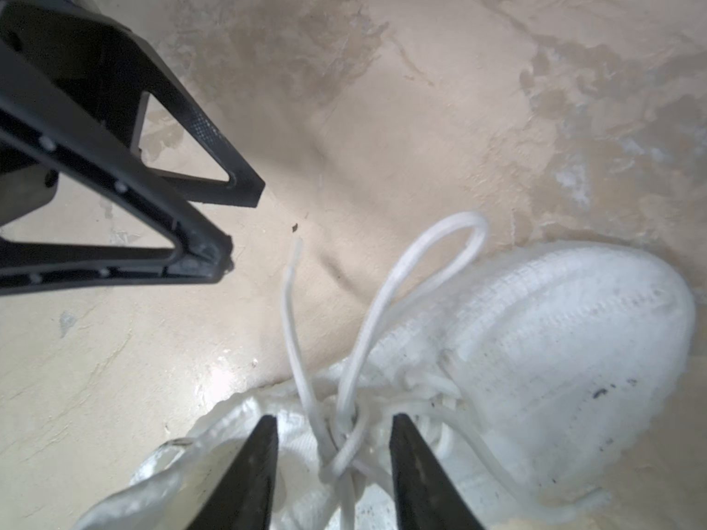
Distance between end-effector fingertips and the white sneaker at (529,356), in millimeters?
The fingertips are 94 millimeters from the white sneaker at (529,356).
